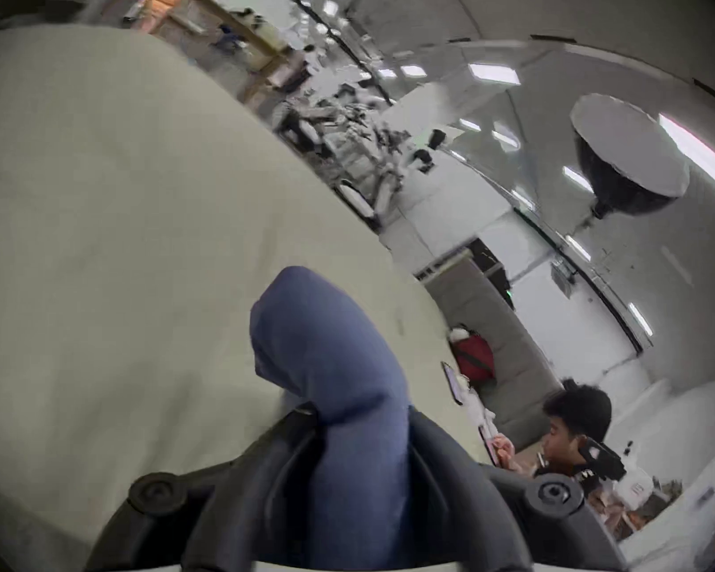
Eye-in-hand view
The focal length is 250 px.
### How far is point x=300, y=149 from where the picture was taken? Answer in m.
3.32 metres

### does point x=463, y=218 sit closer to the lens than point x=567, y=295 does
Yes

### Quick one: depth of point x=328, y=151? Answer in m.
4.36 metres

